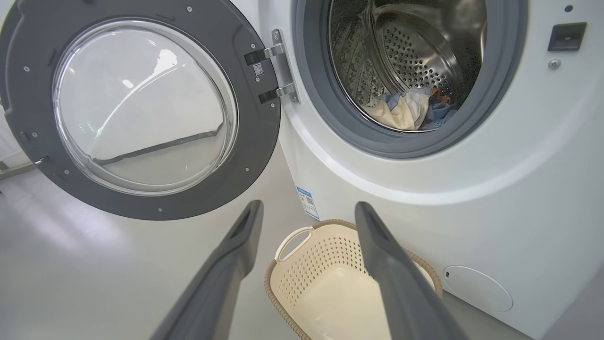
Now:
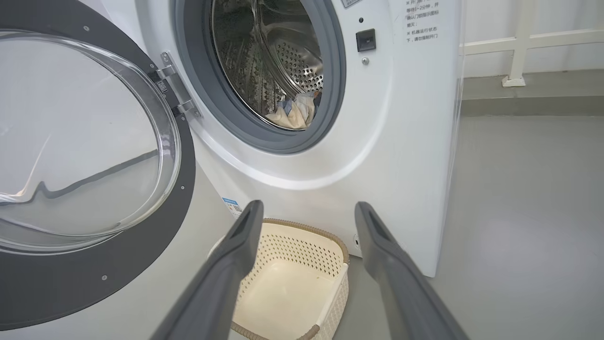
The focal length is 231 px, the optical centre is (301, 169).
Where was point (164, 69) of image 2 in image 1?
[272, 47]
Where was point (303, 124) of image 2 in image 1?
[411, 126]
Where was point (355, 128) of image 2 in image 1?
[503, 145]
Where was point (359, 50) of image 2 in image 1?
[551, 48]
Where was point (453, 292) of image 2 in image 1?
out of view
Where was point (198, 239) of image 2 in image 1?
[265, 219]
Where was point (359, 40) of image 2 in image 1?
[555, 35]
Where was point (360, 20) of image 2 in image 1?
[568, 8]
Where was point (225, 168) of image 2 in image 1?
[309, 158]
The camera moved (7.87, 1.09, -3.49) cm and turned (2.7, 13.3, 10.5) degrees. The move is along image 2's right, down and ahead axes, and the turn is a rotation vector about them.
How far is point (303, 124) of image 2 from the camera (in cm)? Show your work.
In image 1: (411, 126)
Lens distortion: small
Without the rotation = (411, 126) rotated by (-2.7, -13.3, -10.5) degrees = (343, 127)
Shift in x = 343 - 303 = 40 px
Pixels from centre = 343 - 301 = 42 px
Depth = (focal length · move right - pixels from centre · move ahead) / shift = (231 · 7.87 - 42 · (-3.49)) / 40 = (1817.97 - (-146.58)) / 40 = 1964.55 / 40 = 49.1 cm
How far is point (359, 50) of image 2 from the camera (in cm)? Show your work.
In image 1: (551, 48)
Lens distortion: too large to triangulate
Depth ≈ 27.2 cm
